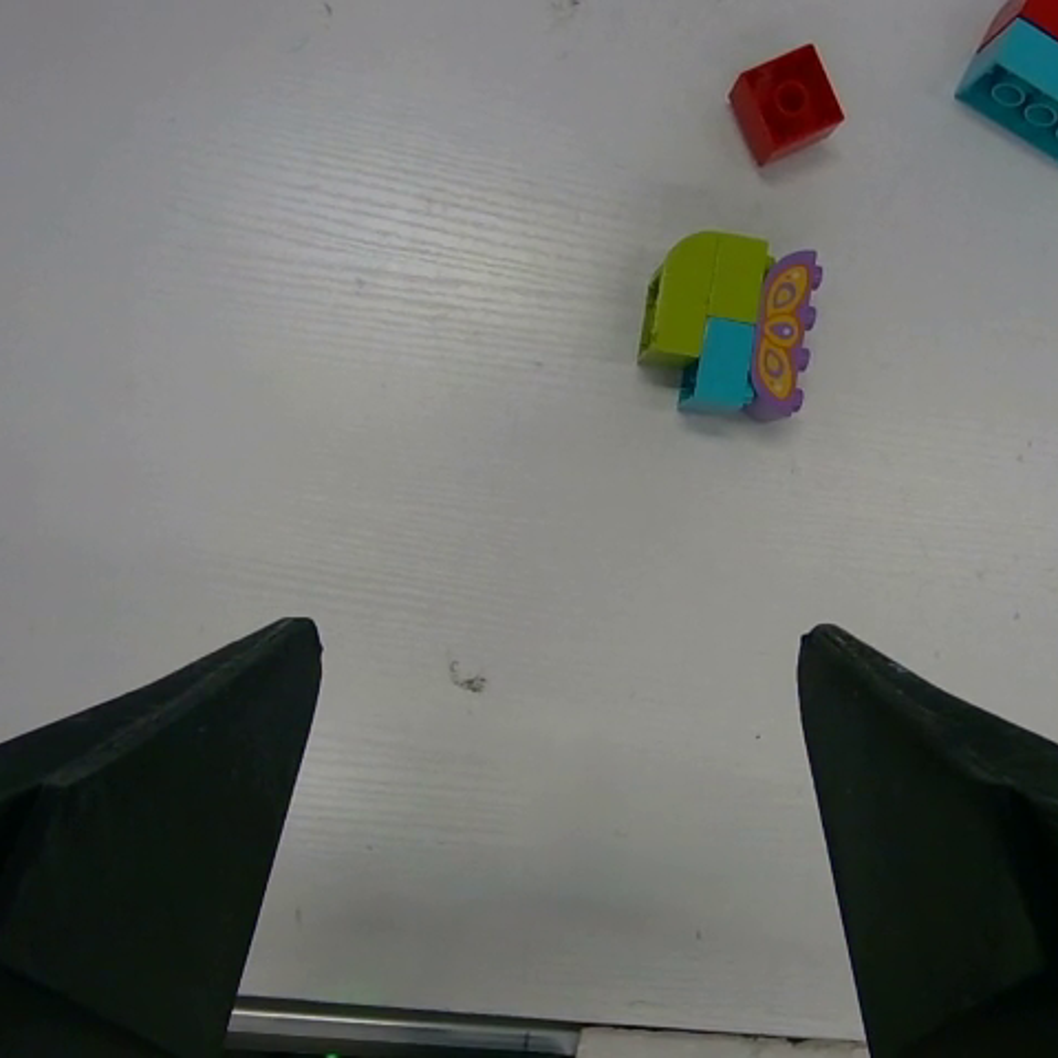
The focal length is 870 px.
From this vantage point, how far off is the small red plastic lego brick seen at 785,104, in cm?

Depth: 33.0 cm.

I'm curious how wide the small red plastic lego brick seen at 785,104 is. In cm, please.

Roughly 3.6 cm.

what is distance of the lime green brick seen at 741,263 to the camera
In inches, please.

Roughly 12.5 in from the viewpoint.

